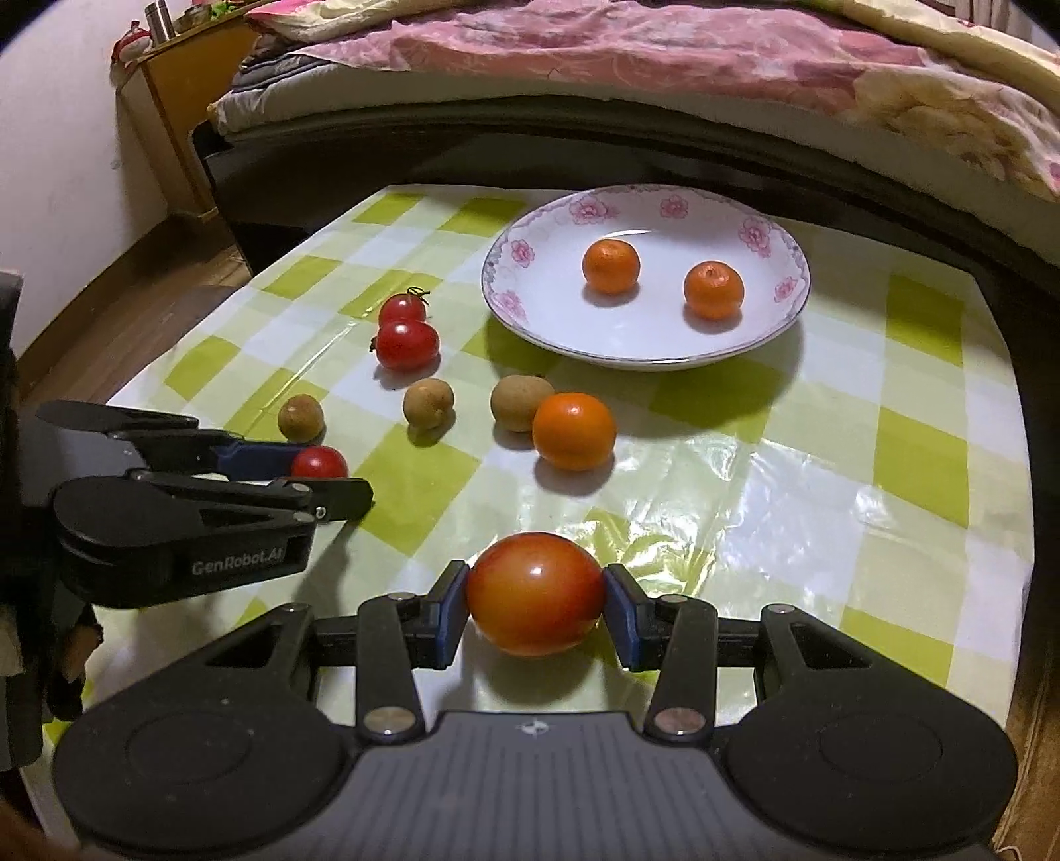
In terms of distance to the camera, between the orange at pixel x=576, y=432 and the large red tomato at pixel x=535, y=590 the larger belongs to the orange.
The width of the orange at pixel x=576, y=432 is 0.035 m.
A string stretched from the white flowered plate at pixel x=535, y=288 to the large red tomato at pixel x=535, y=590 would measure 0.206 m.
